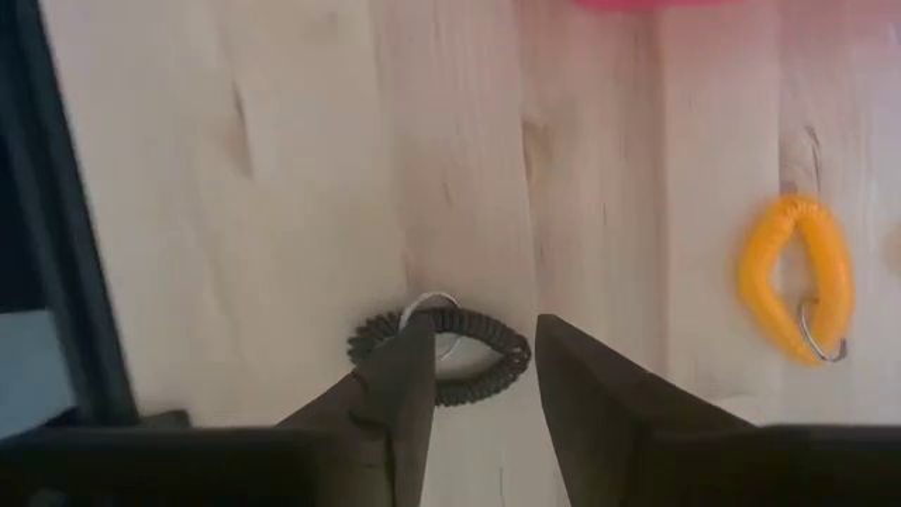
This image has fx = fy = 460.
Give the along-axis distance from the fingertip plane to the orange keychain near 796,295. 2.6 inches
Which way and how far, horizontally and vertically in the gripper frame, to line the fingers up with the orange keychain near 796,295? 5.0 inches right; 0.8 inches down
